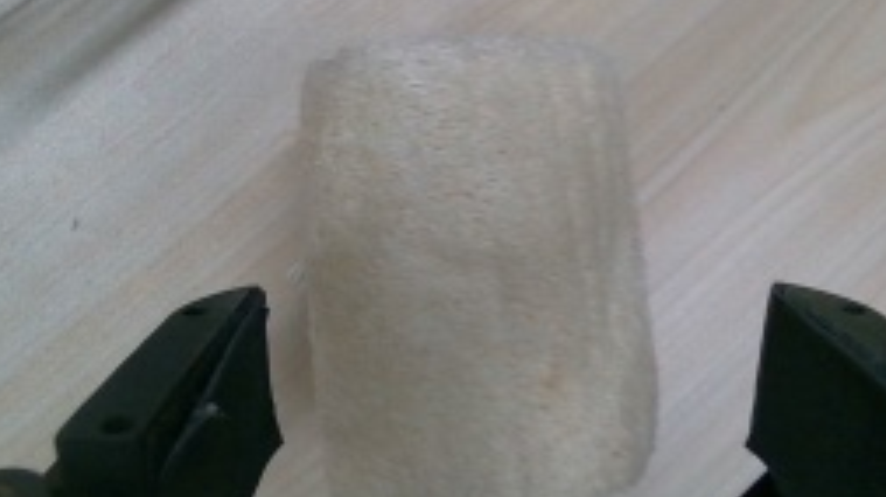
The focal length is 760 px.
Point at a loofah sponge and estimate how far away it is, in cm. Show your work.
Position in the image: (481, 288)
Edge pixels: (306, 294), (641, 270)
Size in pixels = sqrt((641 - 306)**2 + (294 - 270)**2) = 336 px
Actual size ~ 5.7 cm
Depth = focal length * actual size / size in pixels = 760 * 5.7 / 336 = 12.9 cm
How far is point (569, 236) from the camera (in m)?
0.119
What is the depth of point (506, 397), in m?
0.118
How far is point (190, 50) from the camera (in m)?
0.157
